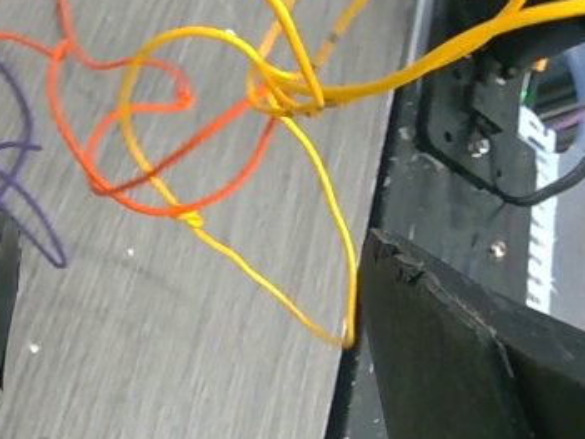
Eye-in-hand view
Can you tell how far pixel [437, 126] is from the camera?
A) 805 mm
B) 378 mm
C) 1715 mm
B)
Estimate the distance from the camera to pixel [127, 436].
A) 523 mm
B) 250 mm
B)
Range to pixel [390, 336]?
A) 447 mm
B) 241 mm
C) 829 mm
D) 130 mm
D)
In this picture, how far from the camera is pixel [409, 47]?
A) 393 mm
B) 752 mm
C) 205 mm
D) 107 mm
A)
Is the separation between pixel [239, 124] and the camera under 200 mm?
A) No
B) Yes
A)
